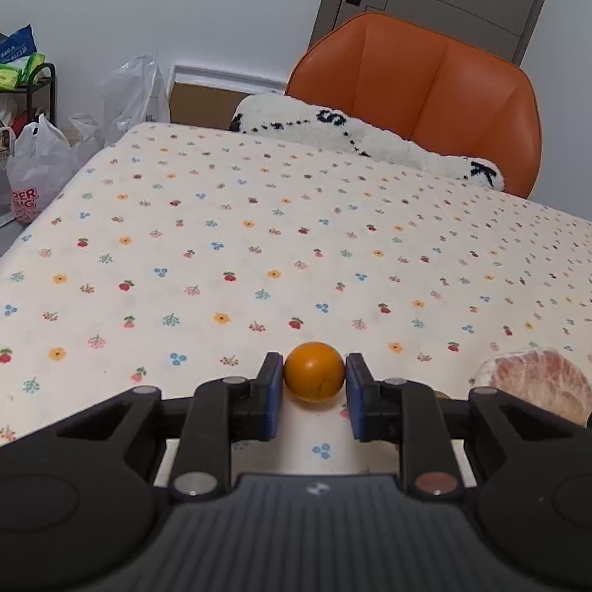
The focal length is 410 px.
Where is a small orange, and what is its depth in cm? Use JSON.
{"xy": [314, 366], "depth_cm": 15.4}
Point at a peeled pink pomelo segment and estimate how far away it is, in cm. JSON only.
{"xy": [538, 376], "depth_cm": 19.7}
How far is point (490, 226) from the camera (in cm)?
37.9
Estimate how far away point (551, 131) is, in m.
1.323
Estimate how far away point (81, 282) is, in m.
0.189
